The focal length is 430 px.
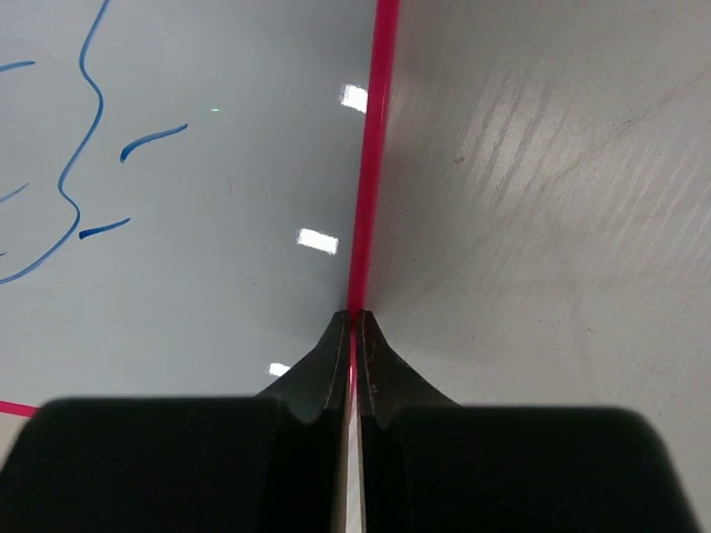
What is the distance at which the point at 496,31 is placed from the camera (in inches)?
4.58

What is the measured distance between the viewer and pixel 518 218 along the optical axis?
13.4cm

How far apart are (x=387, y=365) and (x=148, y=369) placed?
125 mm

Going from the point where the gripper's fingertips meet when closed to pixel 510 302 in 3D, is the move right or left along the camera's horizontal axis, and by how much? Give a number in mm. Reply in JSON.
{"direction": "right", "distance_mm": 53}

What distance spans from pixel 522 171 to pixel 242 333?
114mm

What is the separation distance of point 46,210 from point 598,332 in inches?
7.85

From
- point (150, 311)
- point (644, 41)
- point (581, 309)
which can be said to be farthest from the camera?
point (150, 311)

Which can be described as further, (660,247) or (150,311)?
(150,311)

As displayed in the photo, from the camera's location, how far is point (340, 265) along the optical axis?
0.489 ft

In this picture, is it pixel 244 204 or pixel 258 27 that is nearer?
pixel 258 27

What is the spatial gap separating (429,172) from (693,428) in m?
0.133

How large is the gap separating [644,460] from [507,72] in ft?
0.374

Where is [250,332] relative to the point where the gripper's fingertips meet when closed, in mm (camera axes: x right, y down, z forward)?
(-39, 5, 15)

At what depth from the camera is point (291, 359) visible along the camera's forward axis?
6.58 inches

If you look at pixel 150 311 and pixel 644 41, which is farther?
pixel 150 311

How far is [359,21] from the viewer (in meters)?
0.120

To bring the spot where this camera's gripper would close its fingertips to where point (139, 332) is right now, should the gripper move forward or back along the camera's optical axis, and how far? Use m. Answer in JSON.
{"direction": "forward", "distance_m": 0.023}

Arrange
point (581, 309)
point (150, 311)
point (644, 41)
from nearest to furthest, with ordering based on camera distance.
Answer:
point (644, 41) < point (581, 309) < point (150, 311)

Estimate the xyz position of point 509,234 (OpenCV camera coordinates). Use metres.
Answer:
(0.048, -0.012, 0.137)

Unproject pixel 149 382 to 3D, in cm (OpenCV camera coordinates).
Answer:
(-8.7, 4.6, 18.2)

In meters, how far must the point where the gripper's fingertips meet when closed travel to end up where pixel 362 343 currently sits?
0.034

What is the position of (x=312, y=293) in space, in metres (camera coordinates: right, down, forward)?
(-0.016, 0.008, 0.155)

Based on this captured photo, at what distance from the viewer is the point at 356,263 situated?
0.485 ft

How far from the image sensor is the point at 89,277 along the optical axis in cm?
16.5

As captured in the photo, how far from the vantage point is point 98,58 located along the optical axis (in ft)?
0.436

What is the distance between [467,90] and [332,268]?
0.070m

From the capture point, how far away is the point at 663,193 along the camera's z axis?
0.126m
